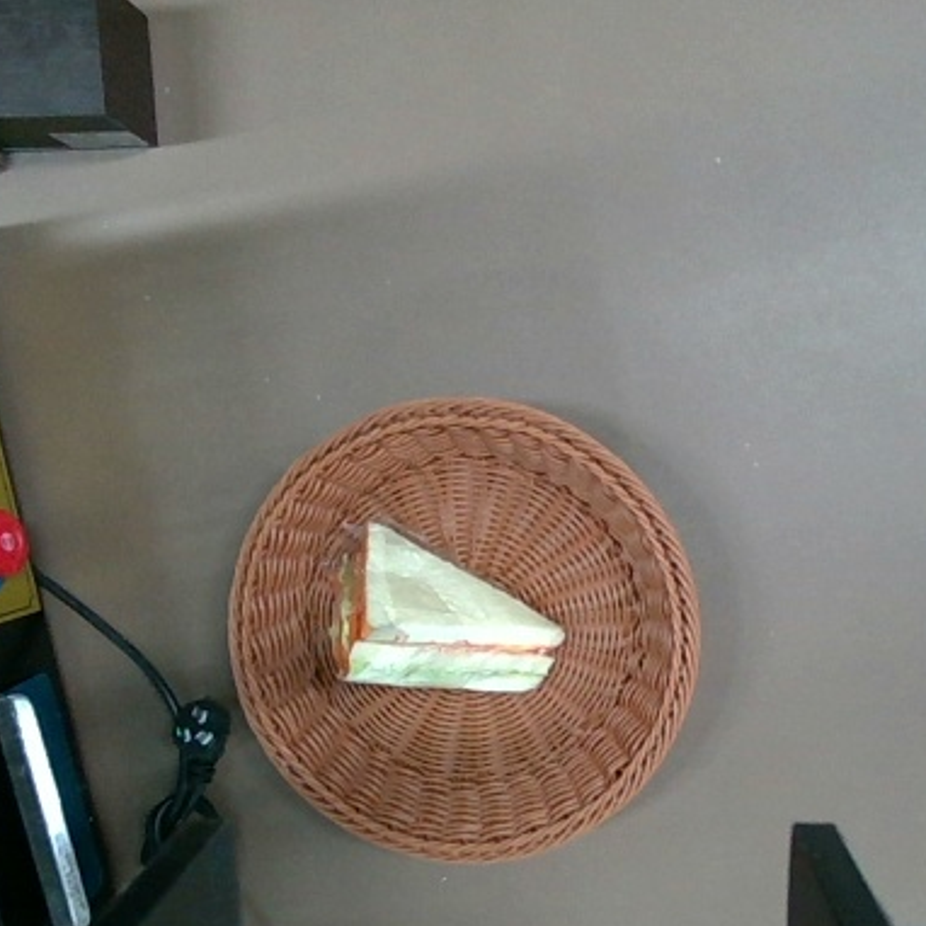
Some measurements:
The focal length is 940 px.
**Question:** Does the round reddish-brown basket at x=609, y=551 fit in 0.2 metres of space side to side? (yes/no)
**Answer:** No.

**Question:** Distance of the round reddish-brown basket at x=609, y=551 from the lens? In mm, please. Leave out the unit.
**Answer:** 610

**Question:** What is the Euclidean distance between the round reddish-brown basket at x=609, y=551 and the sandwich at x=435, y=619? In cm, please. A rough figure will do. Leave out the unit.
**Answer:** 13

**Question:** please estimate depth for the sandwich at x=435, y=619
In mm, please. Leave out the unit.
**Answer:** 531

